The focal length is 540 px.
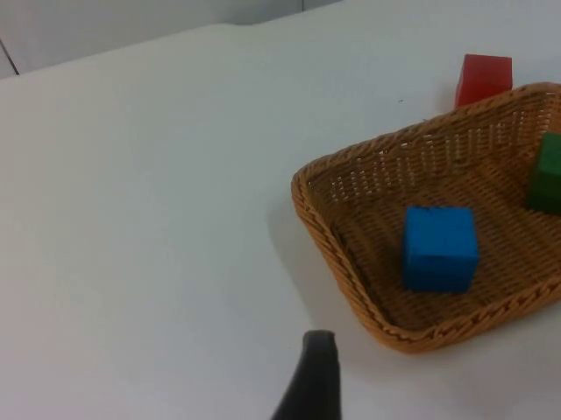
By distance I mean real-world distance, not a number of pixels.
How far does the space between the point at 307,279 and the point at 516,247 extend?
0.18m

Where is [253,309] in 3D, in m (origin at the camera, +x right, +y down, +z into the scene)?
(-0.025, 0.075, 0.451)

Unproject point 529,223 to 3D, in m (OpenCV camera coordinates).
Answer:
(0.217, 0.003, 0.481)

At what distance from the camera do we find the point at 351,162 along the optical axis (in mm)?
476

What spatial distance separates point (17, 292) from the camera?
47.9cm

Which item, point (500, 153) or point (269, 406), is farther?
point (500, 153)

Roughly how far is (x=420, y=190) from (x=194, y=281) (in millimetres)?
227

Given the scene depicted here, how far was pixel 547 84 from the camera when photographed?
0.51 meters

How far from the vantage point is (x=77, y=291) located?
18.70 inches

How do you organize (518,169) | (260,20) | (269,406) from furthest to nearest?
(260,20), (518,169), (269,406)

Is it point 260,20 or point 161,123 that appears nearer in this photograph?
point 161,123

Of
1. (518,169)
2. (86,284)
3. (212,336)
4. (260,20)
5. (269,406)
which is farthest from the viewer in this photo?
(260,20)

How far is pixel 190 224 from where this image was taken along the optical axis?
0.52 metres

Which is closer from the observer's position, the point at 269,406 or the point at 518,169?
the point at 269,406

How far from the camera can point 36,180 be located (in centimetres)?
57.0

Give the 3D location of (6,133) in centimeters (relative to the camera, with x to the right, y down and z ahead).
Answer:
(-31.9, -10.0, 62.4)

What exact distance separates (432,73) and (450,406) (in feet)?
1.33

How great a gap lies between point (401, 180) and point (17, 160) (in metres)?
0.41

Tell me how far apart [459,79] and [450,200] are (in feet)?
0.54

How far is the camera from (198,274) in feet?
1.57

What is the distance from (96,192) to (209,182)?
0.12 m

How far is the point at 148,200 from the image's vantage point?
54.0cm

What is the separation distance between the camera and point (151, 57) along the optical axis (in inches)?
27.82
